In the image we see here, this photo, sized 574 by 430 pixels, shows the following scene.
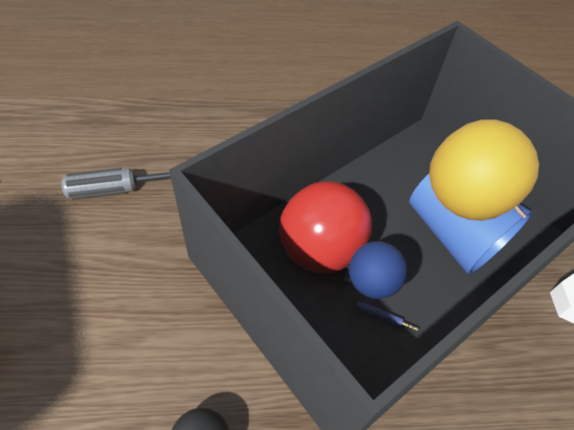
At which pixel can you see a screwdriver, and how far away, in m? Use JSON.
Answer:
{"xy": [104, 183], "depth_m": 0.449}

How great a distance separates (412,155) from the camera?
1.681ft

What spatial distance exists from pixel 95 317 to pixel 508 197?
325 mm

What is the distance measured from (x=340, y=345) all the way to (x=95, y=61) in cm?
142.4

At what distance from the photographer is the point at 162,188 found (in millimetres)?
474

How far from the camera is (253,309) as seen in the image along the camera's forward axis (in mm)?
341

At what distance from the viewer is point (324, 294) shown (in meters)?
0.418

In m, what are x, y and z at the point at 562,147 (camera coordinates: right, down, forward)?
(0.236, -0.057, 0.424)

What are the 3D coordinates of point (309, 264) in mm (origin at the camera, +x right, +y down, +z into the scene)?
(18, 39, 390)

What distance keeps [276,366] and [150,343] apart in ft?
0.334

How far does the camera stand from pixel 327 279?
0.426 meters

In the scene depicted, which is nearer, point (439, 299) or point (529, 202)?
point (439, 299)

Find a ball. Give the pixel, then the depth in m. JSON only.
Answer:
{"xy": [377, 269], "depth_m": 0.350}

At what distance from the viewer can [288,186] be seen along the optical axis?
45.2cm

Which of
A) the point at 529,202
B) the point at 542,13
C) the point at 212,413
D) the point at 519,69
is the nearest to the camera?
the point at 212,413

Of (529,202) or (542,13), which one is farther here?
(542,13)

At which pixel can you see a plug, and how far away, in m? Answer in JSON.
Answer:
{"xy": [384, 315], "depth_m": 0.403}

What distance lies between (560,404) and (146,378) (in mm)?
318

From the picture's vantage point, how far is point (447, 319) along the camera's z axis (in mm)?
411

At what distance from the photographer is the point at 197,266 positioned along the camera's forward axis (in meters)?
0.424
